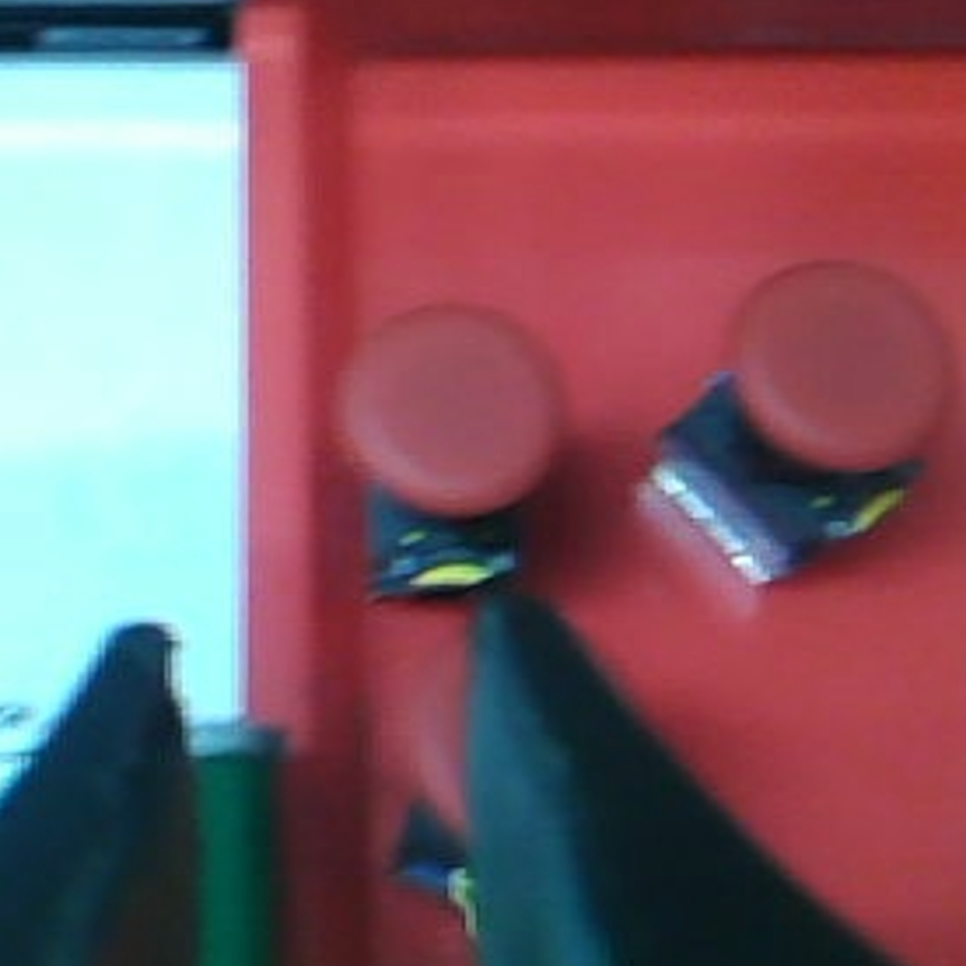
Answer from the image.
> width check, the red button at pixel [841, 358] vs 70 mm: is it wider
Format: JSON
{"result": false}
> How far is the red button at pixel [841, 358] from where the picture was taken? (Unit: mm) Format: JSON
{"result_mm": 294}
